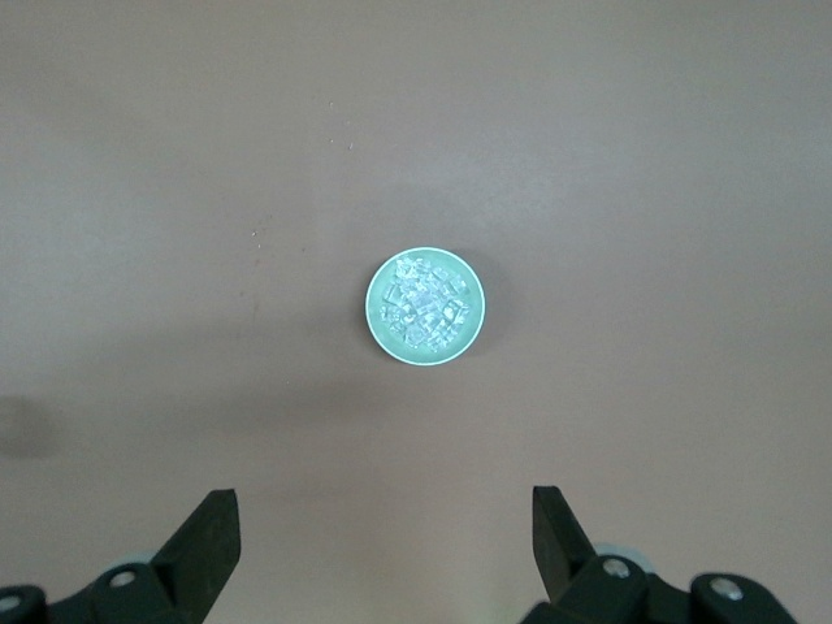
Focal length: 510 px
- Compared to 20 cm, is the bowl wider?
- No
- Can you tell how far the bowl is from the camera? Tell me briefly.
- Close to 59.1 cm.
